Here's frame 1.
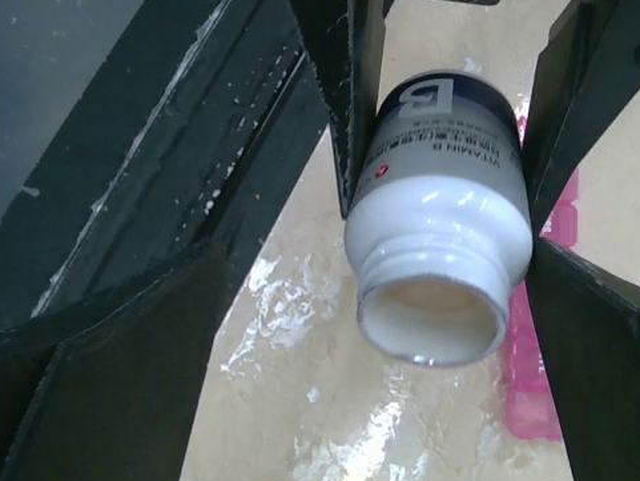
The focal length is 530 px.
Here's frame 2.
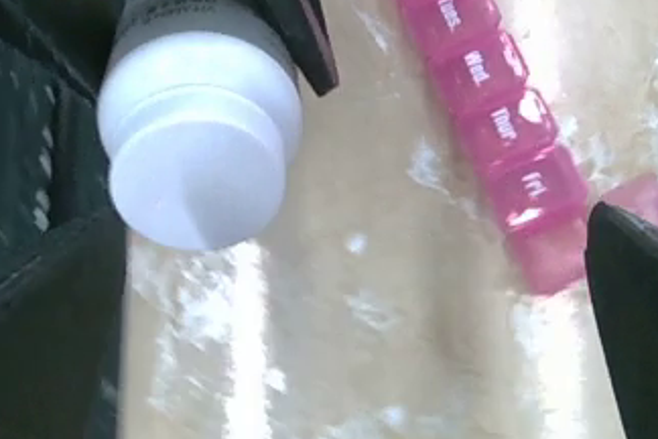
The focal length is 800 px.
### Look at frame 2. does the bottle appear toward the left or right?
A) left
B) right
A)

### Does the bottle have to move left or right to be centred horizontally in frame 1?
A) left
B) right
A)

